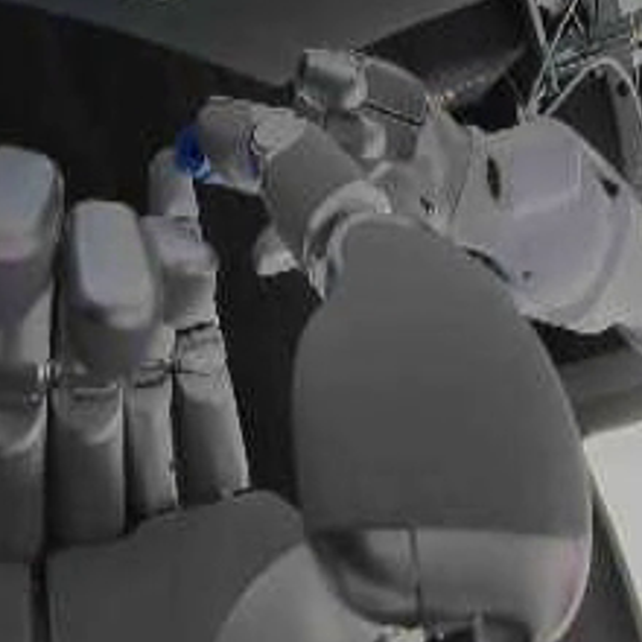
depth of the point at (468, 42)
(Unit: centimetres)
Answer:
Roughly 116 cm.
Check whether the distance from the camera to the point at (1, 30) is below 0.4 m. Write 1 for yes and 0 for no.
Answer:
1
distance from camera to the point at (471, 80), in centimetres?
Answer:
133 cm from the camera.
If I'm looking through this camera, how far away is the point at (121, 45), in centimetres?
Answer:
31 cm or so.
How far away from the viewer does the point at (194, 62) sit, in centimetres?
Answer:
About 43 cm from the camera.
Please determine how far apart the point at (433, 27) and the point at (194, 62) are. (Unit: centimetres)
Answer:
About 106 cm apart.
